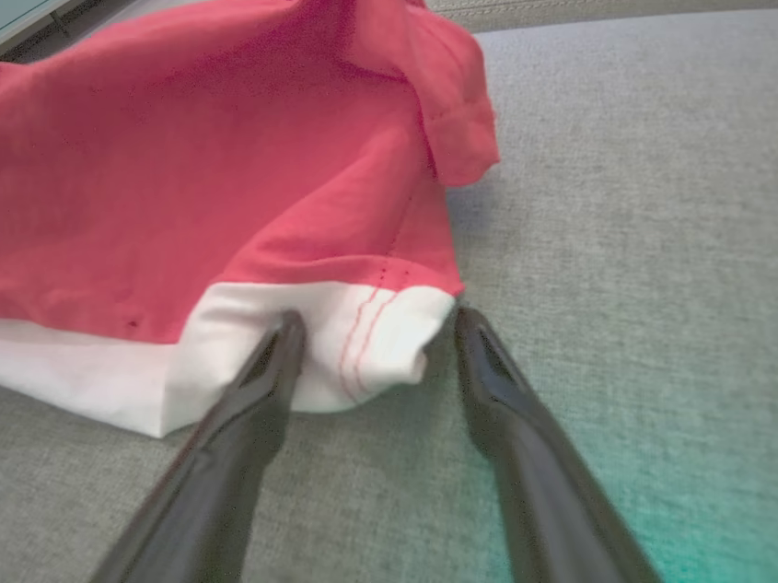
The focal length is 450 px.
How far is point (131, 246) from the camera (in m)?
0.132
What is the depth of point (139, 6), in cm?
200.5
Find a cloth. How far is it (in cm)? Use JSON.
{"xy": [65, 215], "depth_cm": 13.1}
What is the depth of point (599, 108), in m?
0.159
